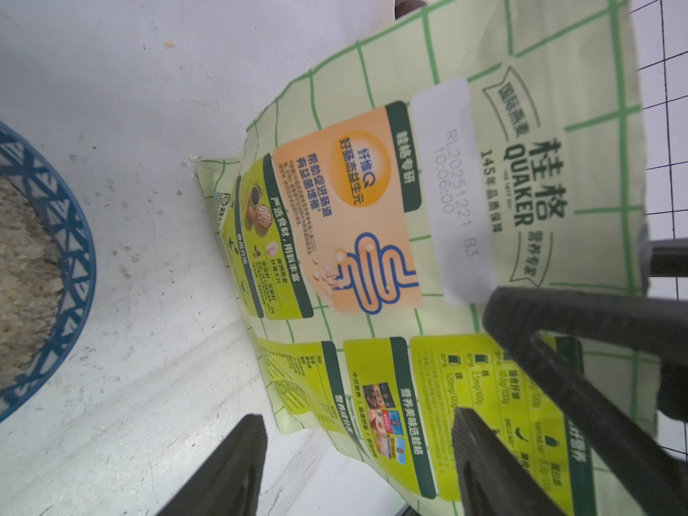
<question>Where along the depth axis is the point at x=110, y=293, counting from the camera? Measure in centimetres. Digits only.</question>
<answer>15.9</answer>
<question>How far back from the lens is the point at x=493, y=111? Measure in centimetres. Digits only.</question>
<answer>8.5</answer>
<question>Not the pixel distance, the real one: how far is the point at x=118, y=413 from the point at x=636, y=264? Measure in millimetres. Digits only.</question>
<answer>233</answer>
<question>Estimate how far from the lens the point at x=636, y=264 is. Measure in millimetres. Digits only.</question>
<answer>76</answer>
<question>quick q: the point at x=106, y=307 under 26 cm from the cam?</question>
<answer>yes</answer>
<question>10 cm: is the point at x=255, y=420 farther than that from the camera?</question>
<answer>no</answer>
